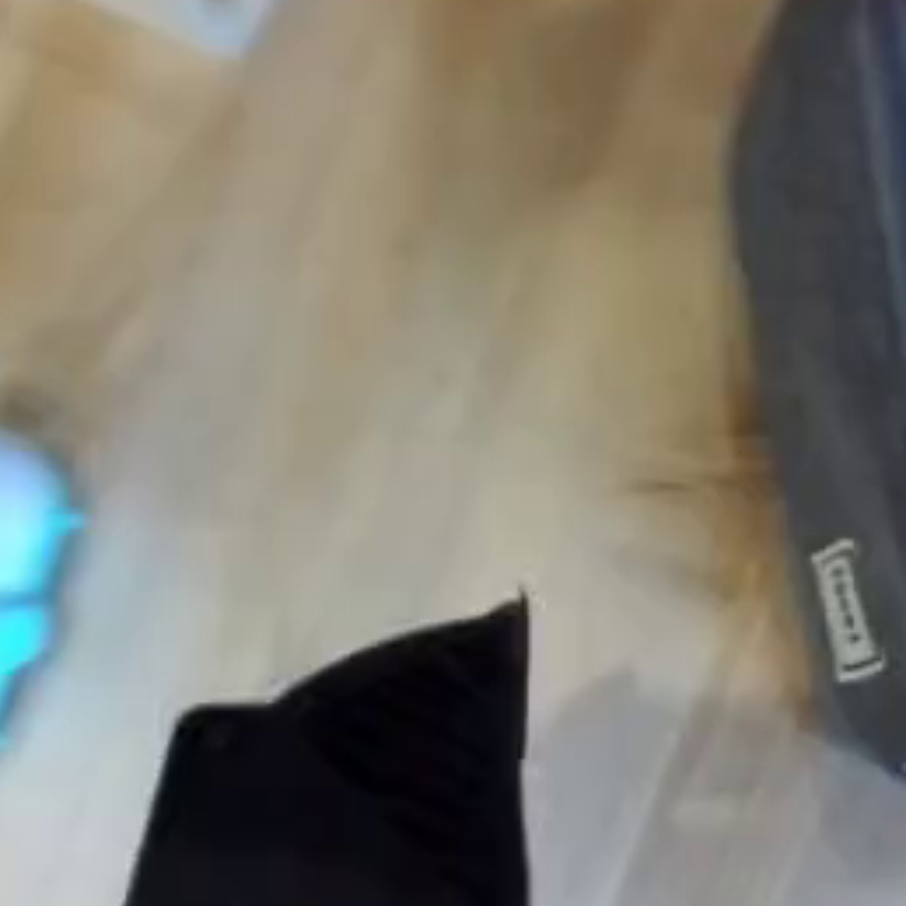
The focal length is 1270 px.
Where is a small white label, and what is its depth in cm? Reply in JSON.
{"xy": [862, 662], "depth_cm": 35.2}
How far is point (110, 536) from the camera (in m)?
0.447
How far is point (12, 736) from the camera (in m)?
0.446
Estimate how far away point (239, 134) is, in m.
0.455
